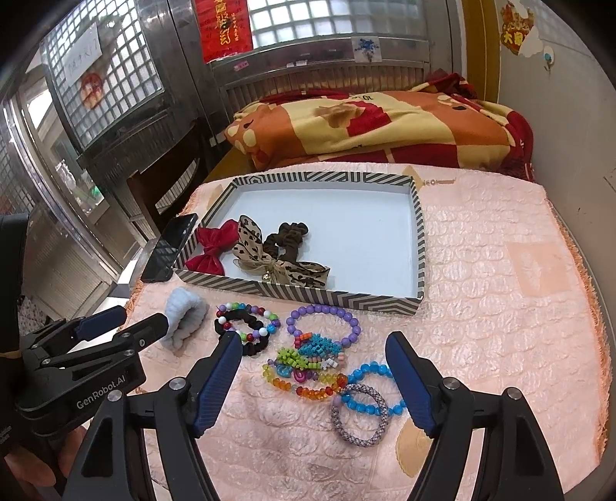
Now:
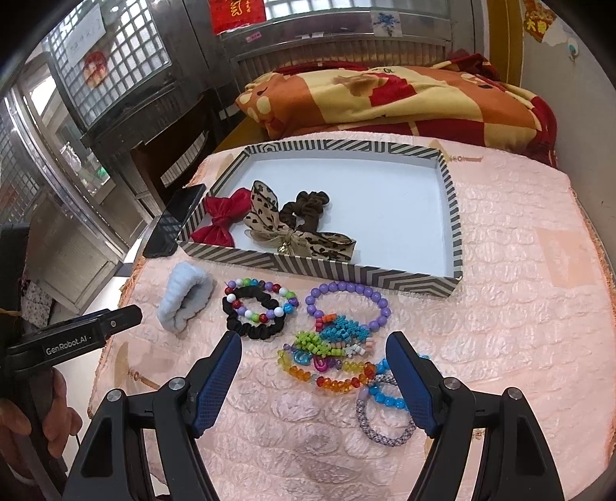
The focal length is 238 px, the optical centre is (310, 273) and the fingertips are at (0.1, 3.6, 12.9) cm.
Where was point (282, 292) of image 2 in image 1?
[266, 314]
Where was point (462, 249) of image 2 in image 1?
[427, 270]
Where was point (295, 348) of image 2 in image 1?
[277, 362]
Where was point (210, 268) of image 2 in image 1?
[203, 293]
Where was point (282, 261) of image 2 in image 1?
[265, 287]
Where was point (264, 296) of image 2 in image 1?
[250, 318]
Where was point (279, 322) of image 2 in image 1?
[264, 341]
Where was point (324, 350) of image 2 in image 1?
[302, 364]
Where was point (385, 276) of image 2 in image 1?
[354, 298]
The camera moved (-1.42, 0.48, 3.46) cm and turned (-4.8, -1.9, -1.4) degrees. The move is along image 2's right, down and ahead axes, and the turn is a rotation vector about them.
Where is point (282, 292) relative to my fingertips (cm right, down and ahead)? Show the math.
In image 1: (266, 314)
Lens distortion: small
Corrected for the turn = (266, 314) rotated by (4.8, 1.9, 1.4) degrees = (274, 293)
Parallax in x = 274 − 282 = -8 px, too small to triangulate
Estimated depth ≈ 23.6 cm
Right of the camera = (x − centre x) × depth ÷ focal length = (282 − 310) × 23.6 ÷ 238 = -2.8 cm
Down from the camera = (y − centre y) × depth ÷ focal length = (292 − 273) × 23.6 ÷ 238 = 1.9 cm
From the fingertips = (right, down, depth) − fingertips = (-2.8, 1.9, 23.6) − (0.1, 3.6, 12.9) = (-2.9, -1.7, 10.7) cm
Would the fingertips close on that exact spot? no
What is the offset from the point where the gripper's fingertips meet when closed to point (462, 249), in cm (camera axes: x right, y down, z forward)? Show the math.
In image 1: (427, 270)
Lens distortion: too large to triangulate
Estimated depth ≈ 18.5 cm
Right of the camera ≈ 13.9 cm
Down from the camera ≈ -2.2 cm
From the fingertips = (right, down, depth) − fingertips = (13.9, -2.2, 18.5) − (0.1, 3.6, 12.9) = (13.8, -5.8, 5.6) cm
Would the fingertips close on that exact spot? no
